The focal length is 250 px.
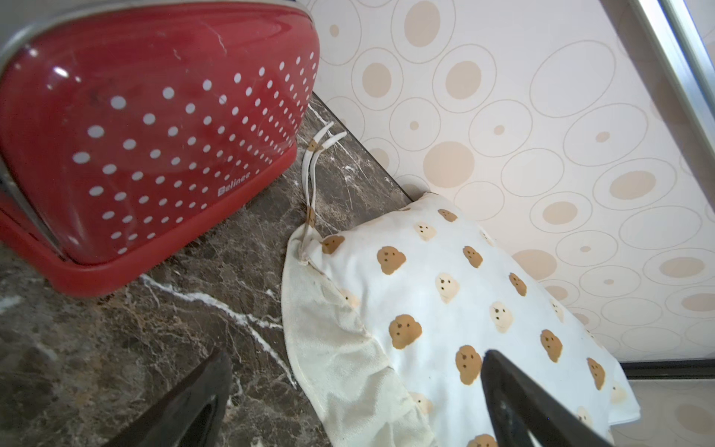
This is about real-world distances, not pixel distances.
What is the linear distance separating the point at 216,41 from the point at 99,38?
5.5cm

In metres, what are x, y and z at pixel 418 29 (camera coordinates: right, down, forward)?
(0.109, -0.309, 0.427)

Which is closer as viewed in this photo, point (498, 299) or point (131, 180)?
point (131, 180)

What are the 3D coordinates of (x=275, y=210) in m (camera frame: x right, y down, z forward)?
(-0.109, -0.016, 0.344)

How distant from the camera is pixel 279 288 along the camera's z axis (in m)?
0.305

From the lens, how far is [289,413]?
259 millimetres

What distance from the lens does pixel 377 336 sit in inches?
11.51

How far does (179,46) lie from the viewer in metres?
0.131

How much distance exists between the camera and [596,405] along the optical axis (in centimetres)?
32.4

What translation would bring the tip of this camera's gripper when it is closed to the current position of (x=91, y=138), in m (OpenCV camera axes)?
(-0.127, -0.089, 0.025)

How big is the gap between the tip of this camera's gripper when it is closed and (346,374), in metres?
0.215

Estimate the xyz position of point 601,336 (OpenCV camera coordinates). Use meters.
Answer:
(0.681, 0.293, 0.686)

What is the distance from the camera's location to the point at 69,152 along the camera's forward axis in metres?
0.117

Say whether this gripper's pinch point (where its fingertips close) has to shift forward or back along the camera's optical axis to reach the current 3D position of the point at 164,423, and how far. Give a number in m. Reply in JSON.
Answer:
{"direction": "back", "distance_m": 0.031}

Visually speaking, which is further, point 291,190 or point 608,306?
point 608,306

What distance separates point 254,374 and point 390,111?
0.482 m

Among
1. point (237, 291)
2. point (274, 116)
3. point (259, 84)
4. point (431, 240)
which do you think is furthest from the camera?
point (431, 240)

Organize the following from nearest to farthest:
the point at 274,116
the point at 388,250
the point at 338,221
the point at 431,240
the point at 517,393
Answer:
the point at 517,393, the point at 274,116, the point at 388,250, the point at 431,240, the point at 338,221

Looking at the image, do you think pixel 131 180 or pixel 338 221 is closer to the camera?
pixel 131 180

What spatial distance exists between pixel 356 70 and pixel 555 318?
0.523 meters

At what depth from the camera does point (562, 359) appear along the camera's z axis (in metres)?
0.328

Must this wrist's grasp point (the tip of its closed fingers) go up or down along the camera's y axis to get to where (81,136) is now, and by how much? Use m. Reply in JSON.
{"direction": "up", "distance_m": 0.088}

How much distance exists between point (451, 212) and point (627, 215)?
365mm

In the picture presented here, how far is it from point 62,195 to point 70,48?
70 millimetres

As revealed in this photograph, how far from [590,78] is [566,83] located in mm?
30

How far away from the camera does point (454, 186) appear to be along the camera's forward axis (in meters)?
0.572

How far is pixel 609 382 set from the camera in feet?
1.153
